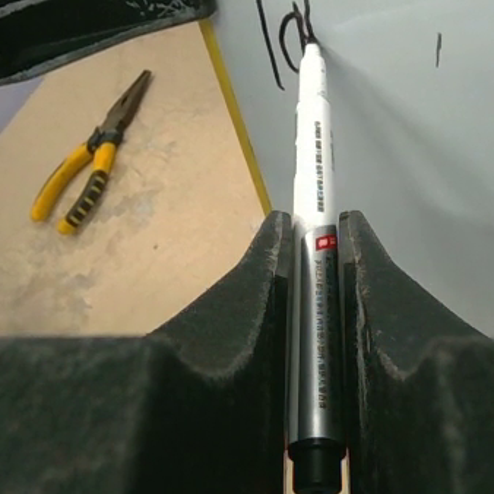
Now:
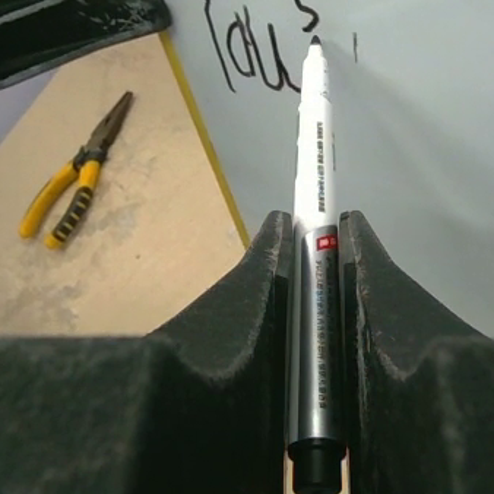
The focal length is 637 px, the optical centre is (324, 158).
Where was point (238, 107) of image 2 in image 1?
[285, 105]
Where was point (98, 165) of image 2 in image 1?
[114, 148]
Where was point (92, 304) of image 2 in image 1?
[106, 294]
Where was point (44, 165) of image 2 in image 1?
[57, 146]
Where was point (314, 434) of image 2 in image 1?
moved
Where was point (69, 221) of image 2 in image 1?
[83, 206]
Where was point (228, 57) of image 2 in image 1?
[279, 51]
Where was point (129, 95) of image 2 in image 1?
[147, 74]
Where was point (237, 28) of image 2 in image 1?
[293, 20]
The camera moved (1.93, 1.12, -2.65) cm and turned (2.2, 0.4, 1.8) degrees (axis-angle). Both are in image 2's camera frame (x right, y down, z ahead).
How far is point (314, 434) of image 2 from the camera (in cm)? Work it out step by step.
Match in image 1: it moved, so can't triangulate
Depth by eye: about 9.8 cm
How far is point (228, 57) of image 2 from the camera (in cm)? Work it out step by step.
Match in image 1: (279, 51)
Lens distortion: small
Corrected for the turn = (279, 51) rotated by (-2.2, -0.4, -1.8) degrees = (272, 77)
Parallax in x = 272 - 228 = 44 px
Pixels from centre = 272 - 324 = -52 px
Depth = (focal length * move right - pixels from centre * move ahead) / parallax = (637 * 1.93 - (-52) * (-2.65)) / 44 = (1229.41 - 137.8) / 44 = 1091.61 / 44 = 24.8 cm
